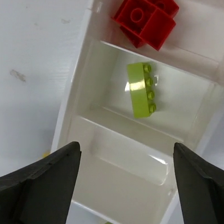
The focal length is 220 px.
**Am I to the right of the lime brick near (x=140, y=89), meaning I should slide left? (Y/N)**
N

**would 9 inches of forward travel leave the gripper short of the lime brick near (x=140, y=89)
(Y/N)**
N

